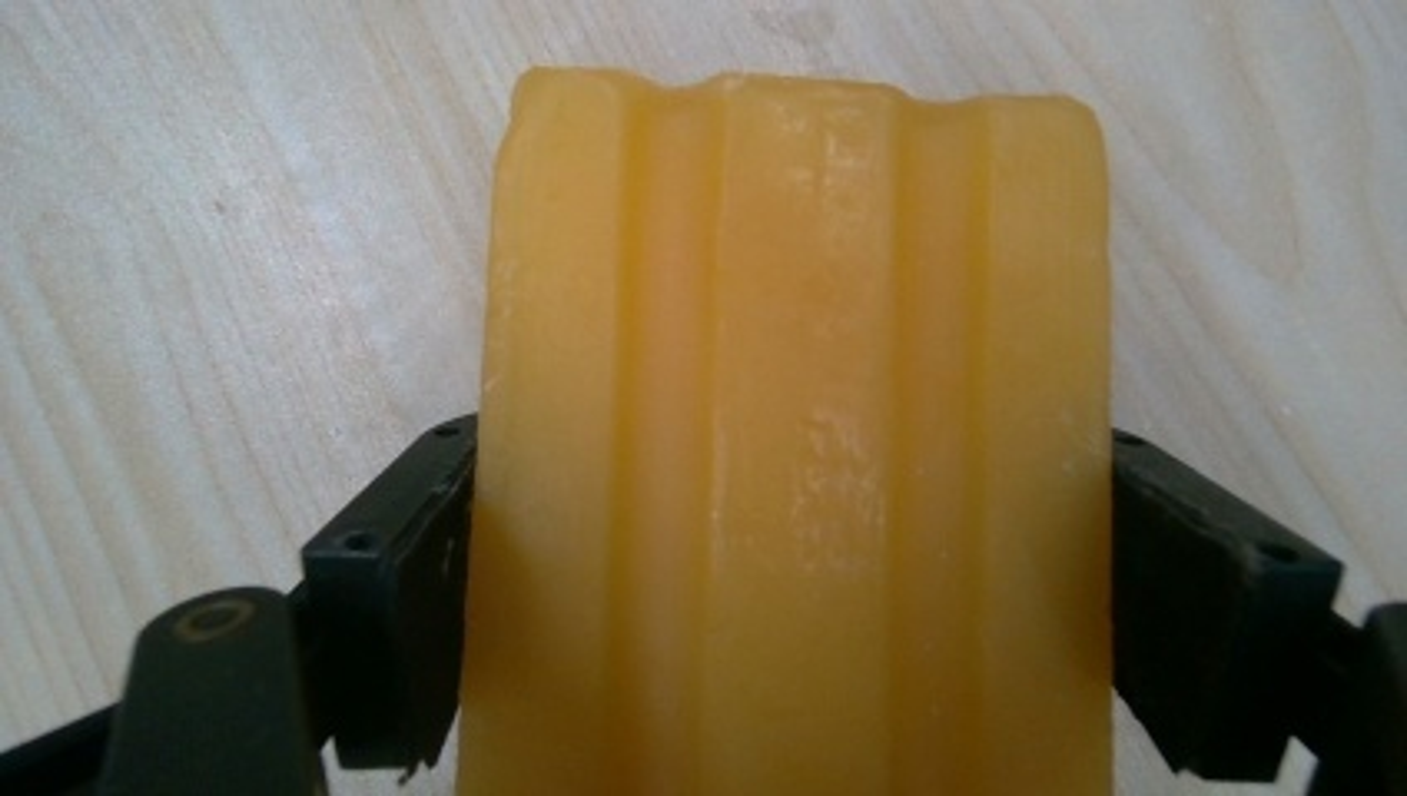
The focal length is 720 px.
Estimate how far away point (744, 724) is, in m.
0.072
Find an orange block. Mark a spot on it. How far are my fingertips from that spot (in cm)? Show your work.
Where the fingertips would meet: pixel (759, 439), depth ≈ 11.2 cm
Orange block: pixel (788, 565), depth ≈ 7.3 cm
Ahead = object depth - fingertip depth = 7.3 - 11.2 = -3.9 cm
Right of the fingertips ≈ 0.0 cm
Down from the fingertips ≈ 1.0 cm
Straight-line distance = √(ahead² + right² + down²) = √((-3.9)² + 0.0² + 1.0²) = 4.0 cm
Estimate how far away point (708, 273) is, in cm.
7.6
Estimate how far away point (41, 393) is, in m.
0.106
